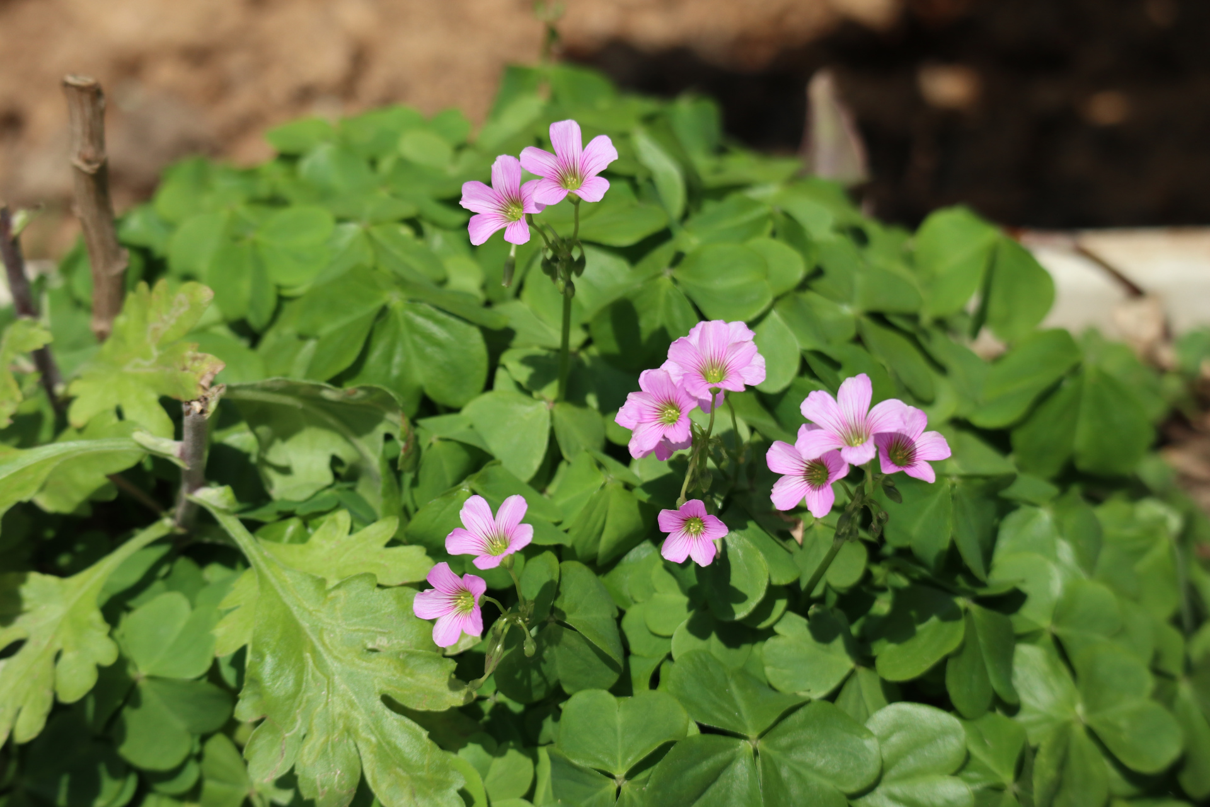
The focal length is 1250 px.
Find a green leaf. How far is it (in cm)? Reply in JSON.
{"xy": [319, 435], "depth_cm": 24.5}
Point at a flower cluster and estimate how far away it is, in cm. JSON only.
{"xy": [670, 418], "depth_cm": 20.8}
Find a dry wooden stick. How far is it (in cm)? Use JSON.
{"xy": [94, 201], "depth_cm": 26.3}
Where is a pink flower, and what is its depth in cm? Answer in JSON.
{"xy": [848, 420], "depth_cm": 19.6}
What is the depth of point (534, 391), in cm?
24.3
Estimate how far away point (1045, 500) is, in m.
0.256
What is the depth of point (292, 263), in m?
0.265
